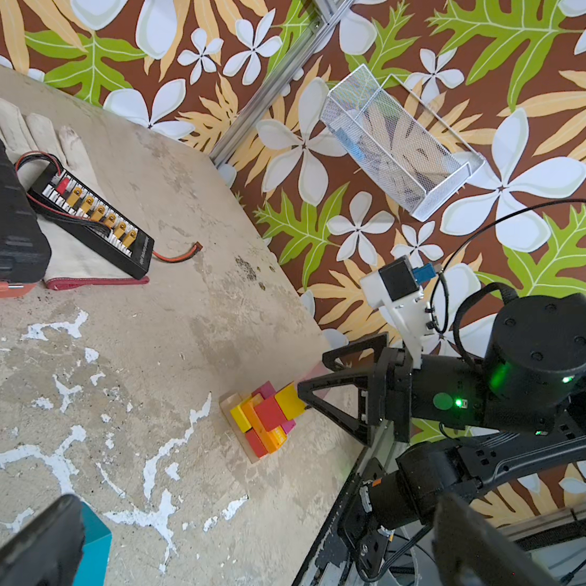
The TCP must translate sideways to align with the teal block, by 10.9 centimetres left.
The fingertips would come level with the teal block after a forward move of 7.4 centimetres.
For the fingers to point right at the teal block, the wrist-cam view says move down.
